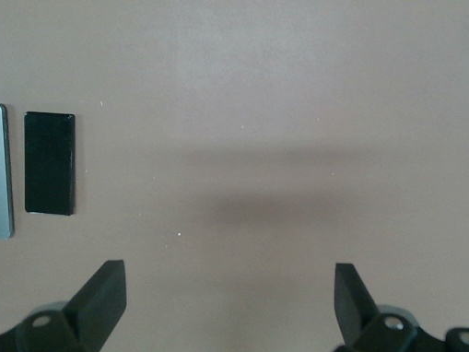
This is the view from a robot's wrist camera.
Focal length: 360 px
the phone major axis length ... 15.6cm.
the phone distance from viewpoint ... 53.8cm.
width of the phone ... 7.5cm.
